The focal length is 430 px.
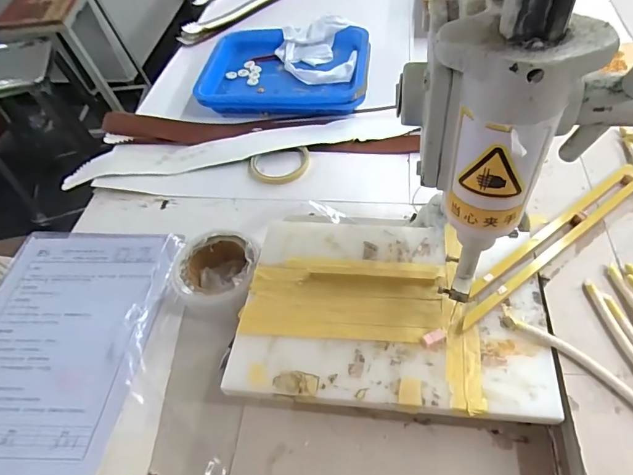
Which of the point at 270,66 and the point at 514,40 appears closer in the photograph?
the point at 514,40

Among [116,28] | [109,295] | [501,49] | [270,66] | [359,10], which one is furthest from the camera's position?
[116,28]

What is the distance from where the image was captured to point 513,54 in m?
0.195

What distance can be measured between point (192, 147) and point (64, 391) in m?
0.374

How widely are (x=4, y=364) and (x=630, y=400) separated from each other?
62.8 cm

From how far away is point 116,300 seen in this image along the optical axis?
537mm

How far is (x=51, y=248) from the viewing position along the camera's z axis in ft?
1.957

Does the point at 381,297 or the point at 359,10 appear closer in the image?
the point at 381,297

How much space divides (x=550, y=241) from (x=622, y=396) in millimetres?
164

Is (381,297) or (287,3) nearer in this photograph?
(381,297)

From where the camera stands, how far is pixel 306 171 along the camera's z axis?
25.23 inches

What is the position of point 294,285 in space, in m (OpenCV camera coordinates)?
(-0.022, 0.050, 0.453)

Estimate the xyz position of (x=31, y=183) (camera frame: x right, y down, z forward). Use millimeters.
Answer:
(-1046, -200, 1698)

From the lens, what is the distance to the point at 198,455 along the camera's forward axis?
1.382 feet

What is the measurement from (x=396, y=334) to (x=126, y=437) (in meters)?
0.284

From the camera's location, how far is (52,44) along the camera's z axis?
1.381 metres

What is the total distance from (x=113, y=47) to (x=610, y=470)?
1958 millimetres

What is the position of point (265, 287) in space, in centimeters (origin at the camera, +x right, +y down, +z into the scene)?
(-5.2, 5.3, 45.6)

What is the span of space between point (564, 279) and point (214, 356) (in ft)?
1.244

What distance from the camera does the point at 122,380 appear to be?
474 mm

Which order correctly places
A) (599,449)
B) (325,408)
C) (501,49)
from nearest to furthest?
(501,49)
(599,449)
(325,408)

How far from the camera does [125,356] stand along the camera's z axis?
0.490 meters

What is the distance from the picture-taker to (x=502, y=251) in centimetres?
44.3
